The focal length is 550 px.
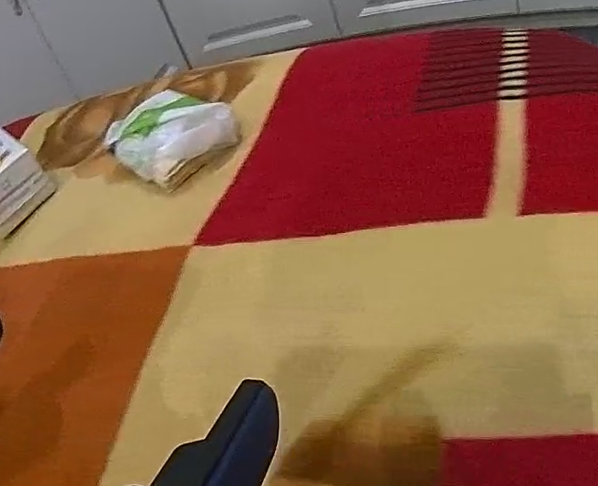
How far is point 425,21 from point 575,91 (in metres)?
1.178

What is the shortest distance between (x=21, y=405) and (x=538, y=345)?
0.217 metres

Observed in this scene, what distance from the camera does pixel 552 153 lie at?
20.6 centimetres

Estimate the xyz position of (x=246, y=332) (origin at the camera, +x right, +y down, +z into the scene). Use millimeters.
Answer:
(-20, 32, 200)

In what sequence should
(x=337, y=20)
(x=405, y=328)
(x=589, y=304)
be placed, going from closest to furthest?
(x=589, y=304) → (x=405, y=328) → (x=337, y=20)

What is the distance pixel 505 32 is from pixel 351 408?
0.781ft

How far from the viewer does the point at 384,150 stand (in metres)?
0.242

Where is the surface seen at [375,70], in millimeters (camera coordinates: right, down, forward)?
(40, -97, 296)

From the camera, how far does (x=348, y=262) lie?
0.670 feet

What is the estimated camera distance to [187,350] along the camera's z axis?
0.205 m

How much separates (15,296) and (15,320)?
19 mm

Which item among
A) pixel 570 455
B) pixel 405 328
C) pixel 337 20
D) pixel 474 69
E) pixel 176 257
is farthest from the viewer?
pixel 337 20

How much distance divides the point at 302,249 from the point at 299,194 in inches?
1.33

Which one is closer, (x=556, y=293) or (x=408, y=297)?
(x=556, y=293)

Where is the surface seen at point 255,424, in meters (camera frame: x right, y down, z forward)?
(-0.010, 0.036, 0.107)

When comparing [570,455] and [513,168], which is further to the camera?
[513,168]

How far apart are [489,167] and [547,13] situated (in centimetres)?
123.1

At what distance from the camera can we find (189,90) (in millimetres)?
355

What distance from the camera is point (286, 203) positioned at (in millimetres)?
240

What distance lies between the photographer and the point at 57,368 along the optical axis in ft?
0.744

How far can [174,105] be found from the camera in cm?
30.4

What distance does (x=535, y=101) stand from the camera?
0.232 meters

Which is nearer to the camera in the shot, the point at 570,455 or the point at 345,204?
the point at 570,455
